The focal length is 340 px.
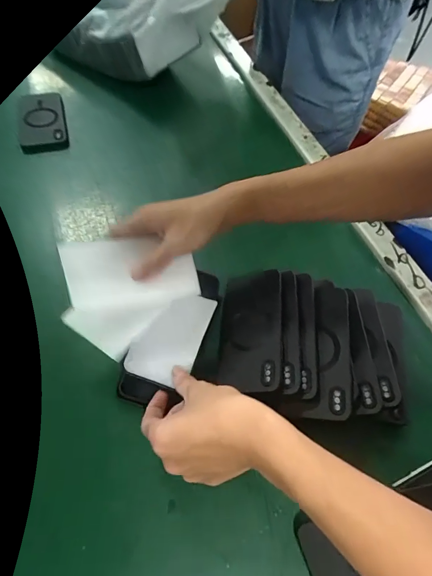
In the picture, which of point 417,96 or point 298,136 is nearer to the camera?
point 298,136

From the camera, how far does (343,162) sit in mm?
307

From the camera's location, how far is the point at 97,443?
35.0 cm

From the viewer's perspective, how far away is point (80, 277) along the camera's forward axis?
32.7 cm

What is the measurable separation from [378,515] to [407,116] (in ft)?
1.776

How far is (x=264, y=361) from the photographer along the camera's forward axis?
347 mm

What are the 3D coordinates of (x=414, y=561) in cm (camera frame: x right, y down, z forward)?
(9.5, 13.1, 16.1)

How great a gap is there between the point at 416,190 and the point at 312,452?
23.8 centimetres

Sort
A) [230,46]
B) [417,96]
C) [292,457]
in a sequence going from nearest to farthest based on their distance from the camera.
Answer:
1. [292,457]
2. [230,46]
3. [417,96]

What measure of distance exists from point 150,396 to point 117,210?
28.8 cm

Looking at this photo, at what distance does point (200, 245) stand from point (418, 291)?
30.3cm

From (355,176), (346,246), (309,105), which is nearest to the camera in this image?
(355,176)

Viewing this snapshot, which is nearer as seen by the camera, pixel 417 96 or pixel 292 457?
pixel 292 457

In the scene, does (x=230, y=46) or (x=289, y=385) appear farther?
(x=230, y=46)

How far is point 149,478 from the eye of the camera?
324 millimetres

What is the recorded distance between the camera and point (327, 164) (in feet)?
1.027

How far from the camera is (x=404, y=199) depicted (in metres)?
0.304

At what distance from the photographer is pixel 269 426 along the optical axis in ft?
0.782

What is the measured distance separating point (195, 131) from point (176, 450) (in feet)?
2.360

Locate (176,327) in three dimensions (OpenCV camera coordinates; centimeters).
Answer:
(-4.3, 4.3, 36.2)

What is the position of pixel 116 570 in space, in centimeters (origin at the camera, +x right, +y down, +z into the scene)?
(-8.7, 24.8, 29.4)

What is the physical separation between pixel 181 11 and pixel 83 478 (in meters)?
0.662

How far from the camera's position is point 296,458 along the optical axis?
0.715ft
